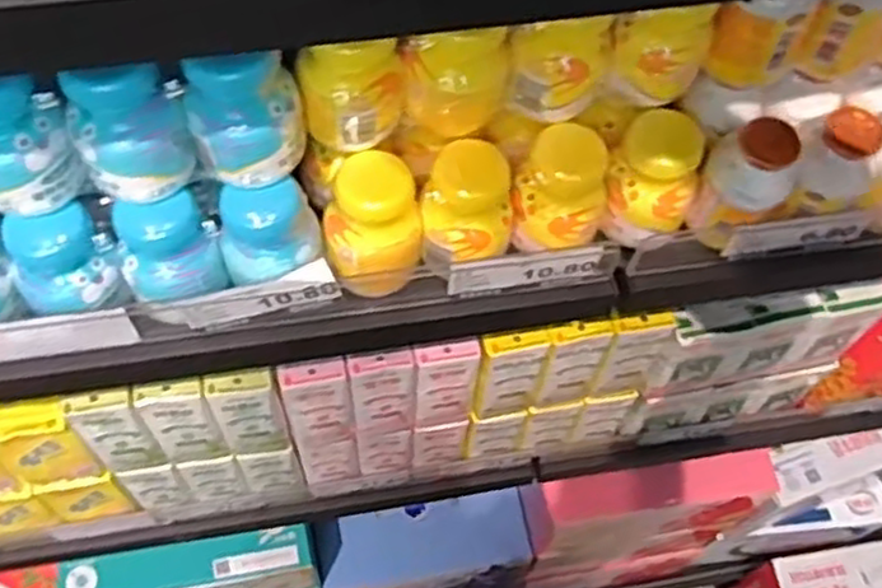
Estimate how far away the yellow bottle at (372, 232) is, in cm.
48.2
